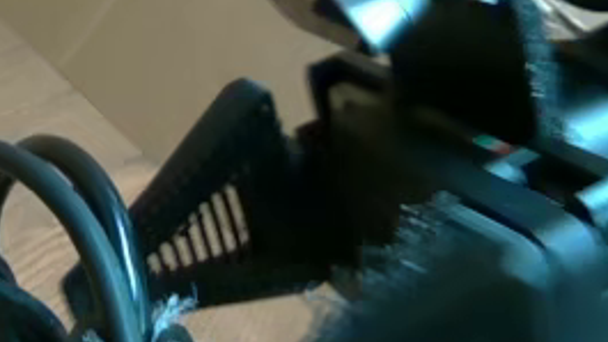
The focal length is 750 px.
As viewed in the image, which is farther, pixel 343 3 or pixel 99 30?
pixel 99 30

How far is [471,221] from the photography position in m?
0.143

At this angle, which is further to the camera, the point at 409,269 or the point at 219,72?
the point at 219,72

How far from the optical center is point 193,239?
21.2 centimetres

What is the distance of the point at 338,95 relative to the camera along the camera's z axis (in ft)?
0.692

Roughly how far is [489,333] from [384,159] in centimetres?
4.9

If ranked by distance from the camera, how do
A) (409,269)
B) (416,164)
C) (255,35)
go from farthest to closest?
(255,35)
(416,164)
(409,269)

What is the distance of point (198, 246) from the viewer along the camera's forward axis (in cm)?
21.2

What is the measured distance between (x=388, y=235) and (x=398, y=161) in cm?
3.1

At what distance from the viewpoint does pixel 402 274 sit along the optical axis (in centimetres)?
14.1

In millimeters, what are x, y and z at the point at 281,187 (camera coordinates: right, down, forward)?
(-7, 4, 211)

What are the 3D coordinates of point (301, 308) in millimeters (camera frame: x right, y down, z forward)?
(-8, 163, 931)

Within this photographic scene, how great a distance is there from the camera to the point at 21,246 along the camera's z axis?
0.635 metres

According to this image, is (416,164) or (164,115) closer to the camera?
(416,164)

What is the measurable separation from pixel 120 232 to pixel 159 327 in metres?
0.012

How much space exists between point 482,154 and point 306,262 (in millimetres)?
75

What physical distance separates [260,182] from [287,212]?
0.013m

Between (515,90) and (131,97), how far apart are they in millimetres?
797

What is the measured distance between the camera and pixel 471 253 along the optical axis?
13.8 centimetres

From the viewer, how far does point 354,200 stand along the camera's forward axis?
20.6 centimetres

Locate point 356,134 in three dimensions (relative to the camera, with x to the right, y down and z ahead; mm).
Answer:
(12, -9, 183)

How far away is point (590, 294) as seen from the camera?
144 mm

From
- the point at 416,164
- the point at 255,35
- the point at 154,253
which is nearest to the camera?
the point at 416,164
